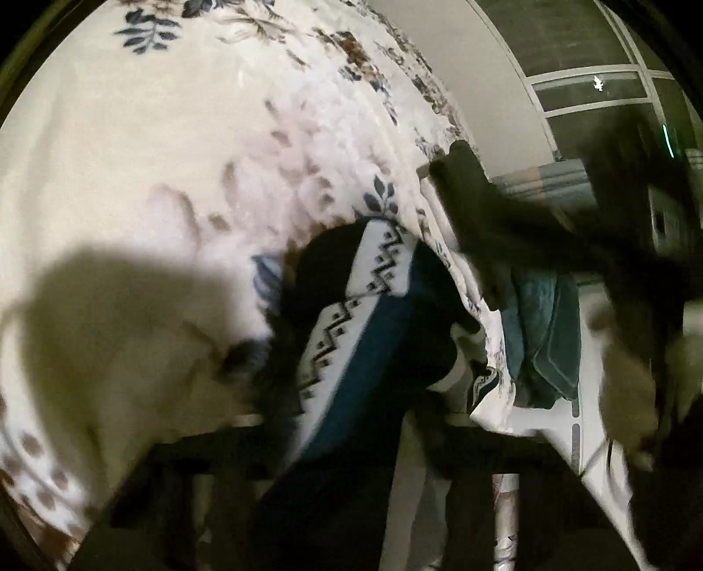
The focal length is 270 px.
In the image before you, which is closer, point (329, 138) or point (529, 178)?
point (329, 138)

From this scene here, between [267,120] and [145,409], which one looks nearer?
[145,409]

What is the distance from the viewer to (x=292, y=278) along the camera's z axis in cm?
17.1

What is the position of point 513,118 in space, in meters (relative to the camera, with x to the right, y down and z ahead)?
(0.894, -1.001, 1.082)

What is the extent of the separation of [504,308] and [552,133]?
1459mm

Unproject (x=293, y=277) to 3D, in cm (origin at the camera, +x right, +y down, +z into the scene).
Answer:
(-4.1, -1.1, 17.2)

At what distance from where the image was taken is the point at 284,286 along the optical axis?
6.50 inches

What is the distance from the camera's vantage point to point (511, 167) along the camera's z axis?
1.258 meters

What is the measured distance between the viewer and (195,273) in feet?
0.397

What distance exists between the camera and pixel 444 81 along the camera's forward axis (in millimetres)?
1114

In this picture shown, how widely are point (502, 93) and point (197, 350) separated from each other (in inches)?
67.96

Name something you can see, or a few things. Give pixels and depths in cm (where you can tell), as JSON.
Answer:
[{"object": "floral bedspread", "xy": [175, 153], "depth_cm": 11.0}, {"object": "teal towel", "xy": [545, 333], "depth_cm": 80.0}, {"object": "white zigzag-patterned band", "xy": [351, 316]}]

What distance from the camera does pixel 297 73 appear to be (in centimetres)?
17.4

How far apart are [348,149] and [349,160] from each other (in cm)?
1.2

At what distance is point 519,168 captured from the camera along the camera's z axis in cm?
124.2

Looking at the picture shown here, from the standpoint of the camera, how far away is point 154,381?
95 millimetres

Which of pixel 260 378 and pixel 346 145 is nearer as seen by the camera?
pixel 260 378

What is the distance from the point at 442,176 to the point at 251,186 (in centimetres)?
34.6
